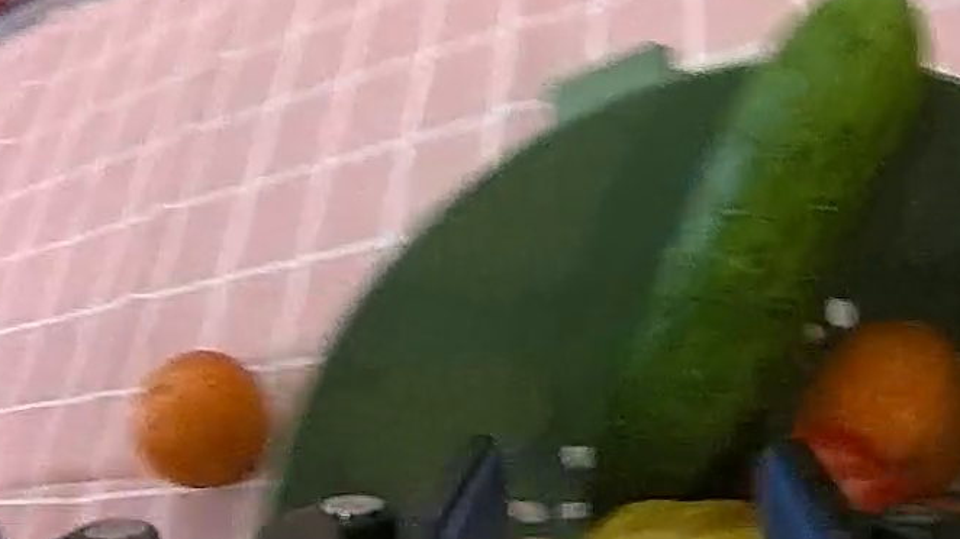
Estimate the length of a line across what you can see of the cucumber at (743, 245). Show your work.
Real size ≈ 3.2 cm
Endpoints: (681, 216), (821, 282)
Size in pixels = √((821 − 681)² + (282 − 216)²) = 155 px
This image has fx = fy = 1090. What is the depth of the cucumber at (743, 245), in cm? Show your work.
Distance from the camera = focal length × real size ÷ size in pixels = 1090 × 3.2 ÷ 155 = 22.5 cm
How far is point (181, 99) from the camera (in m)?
0.49
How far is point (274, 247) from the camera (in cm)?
40.0
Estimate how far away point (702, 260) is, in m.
0.22
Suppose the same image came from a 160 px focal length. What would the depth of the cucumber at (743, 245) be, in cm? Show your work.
Distance from the camera = focal length × real size ÷ size in pixels = 160 × 3.2 ÷ 155 = 3.3 cm
